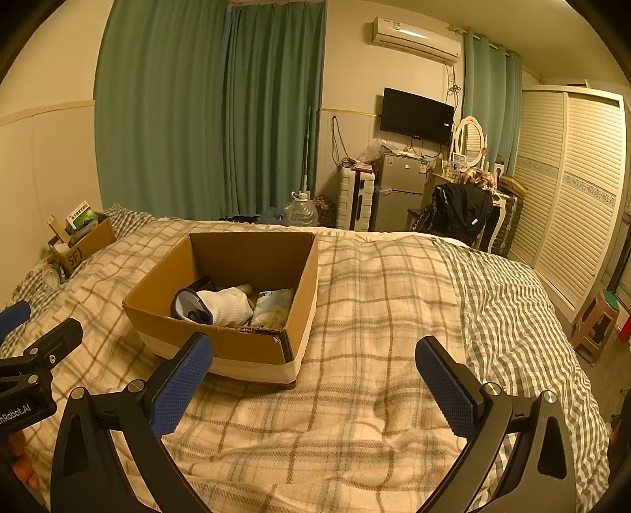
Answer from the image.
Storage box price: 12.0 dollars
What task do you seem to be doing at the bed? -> I seem to be putting items into or taking them out of a cardboard box on the bed.
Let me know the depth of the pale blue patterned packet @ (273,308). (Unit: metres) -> 0.31m or so.
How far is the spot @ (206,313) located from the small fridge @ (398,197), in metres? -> Best guess: 1.96m.
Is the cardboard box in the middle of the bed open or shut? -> The cardboard box is open at the top.
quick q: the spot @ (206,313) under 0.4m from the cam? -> Yes
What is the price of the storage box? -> 12.0 dollars
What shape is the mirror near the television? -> Oval
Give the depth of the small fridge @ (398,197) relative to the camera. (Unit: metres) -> 1.90m from the camera.
